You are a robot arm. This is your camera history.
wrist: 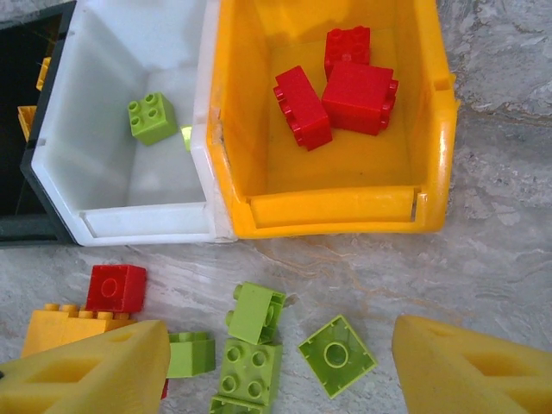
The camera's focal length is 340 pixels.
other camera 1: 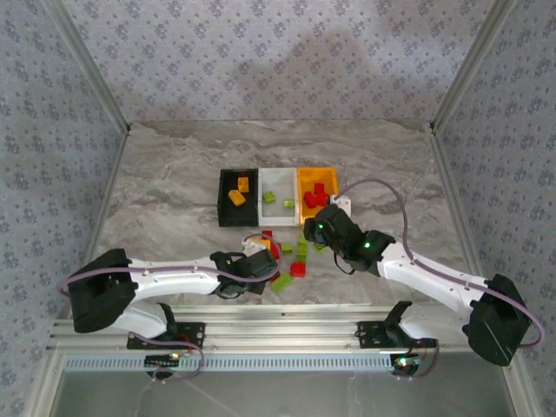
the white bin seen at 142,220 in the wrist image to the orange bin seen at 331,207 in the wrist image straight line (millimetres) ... 123
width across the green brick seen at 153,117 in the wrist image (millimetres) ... 37
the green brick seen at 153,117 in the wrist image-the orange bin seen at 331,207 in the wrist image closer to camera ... orange bin
